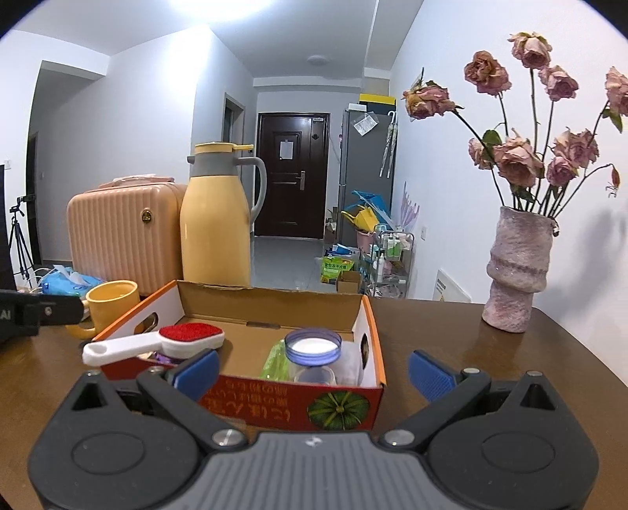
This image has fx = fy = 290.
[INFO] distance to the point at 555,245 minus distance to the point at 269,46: -214 cm
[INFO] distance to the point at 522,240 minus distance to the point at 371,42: -182 cm
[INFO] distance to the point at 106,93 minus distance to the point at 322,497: 213 cm
